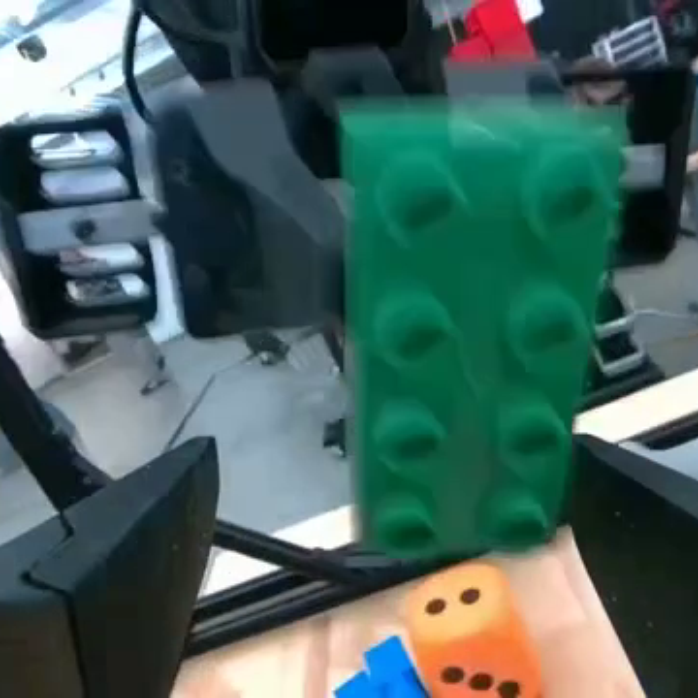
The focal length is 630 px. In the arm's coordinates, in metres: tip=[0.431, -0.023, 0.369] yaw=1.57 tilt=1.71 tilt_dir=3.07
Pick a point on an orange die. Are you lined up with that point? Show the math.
Orange die: at (475, 660)
Going straight down, the gripper lands at: (386, 459)
Offset right in the image: about -0.025 m (measured in the arm's xy plane; from this camera angle, the point appears right of the landing spot)
Offset up in the image: about 0.283 m (measured in the arm's xy plane; from this camera angle, the point appears below the landing spot)
Image right, in the arm's axes = (cos(yaw), sin(yaw)) = (cos(1.57), sin(1.57)) = (0.001, 1.000)
Image up, in the arm's axes = (-sin(yaw), cos(yaw)) = (-1.000, 0.001)
Move = offset right * image right + offset up * image up = -0.025 * (0.001, 1.000) + 0.283 * (-1.000, 0.001) = (-0.283, -0.025) m
New position = tip + move = (0.431, -0.023) + (-0.283, -0.025) = (0.148, -0.048) m
Distance to move = sqrt((-0.283)^2 + (-0.025)^2) = 0.284 m
Lined up (within 0.02 m)? 0.284 >= 0.02, so no
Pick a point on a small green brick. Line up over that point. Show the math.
Small green brick: at (485, 181)
Going straight down, the gripper lands at: (386, 459)
Offset right in the image: about 0.028 m
Offset up in the image: about -0.018 m (measured in the arm's xy plane; from this camera angle, the point appears above the landing spot)
Image right, in the arm's axes = (cos(yaw), sin(yaw)) = (cos(1.57), sin(1.57)) = (0.001, 1.000)
Image up, in the arm's axes = (-sin(yaw), cos(yaw)) = (-1.000, 0.001)
Move = offset right * image right + offset up * image up = 0.028 * (0.001, 1.000) + (-0.018) * (-1.000, 0.001) = (0.018, 0.028) m
New position = tip + move = (0.431, -0.023) + (0.018, 0.028) = (0.449, 0.005) m
Distance to move = sqrt(0.018^2 + 0.028^2) = 0.033 m
Lined up to begin with (within 0.02 m)? 0.033 >= 0.02, so no
